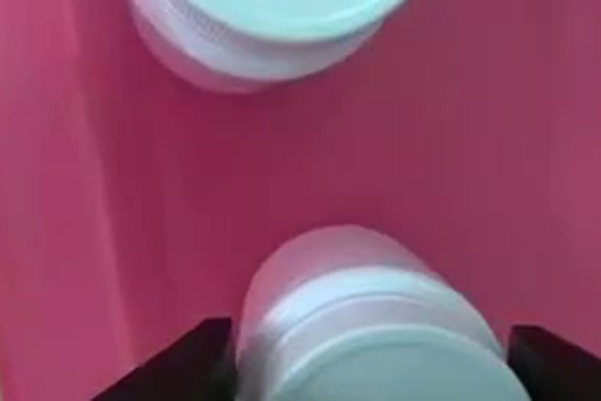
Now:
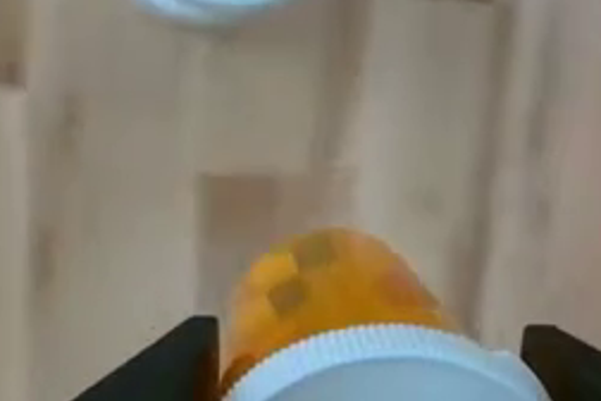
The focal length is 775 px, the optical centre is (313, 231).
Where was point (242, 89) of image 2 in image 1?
out of view
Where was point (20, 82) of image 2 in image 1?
out of view
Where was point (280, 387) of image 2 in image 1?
moved
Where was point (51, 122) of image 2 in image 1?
out of view
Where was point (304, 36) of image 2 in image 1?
out of view
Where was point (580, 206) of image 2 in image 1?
out of view
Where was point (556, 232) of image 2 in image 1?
out of view
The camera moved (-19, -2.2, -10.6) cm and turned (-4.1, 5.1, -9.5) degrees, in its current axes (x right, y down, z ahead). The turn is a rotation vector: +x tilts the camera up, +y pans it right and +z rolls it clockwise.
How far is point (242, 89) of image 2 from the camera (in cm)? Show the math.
In image 1: out of view, so can't triangulate
Depth by eye ≈ 20.4 cm
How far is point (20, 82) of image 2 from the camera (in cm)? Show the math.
In image 1: out of view, so can't triangulate
Depth by eye ≈ 19.1 cm
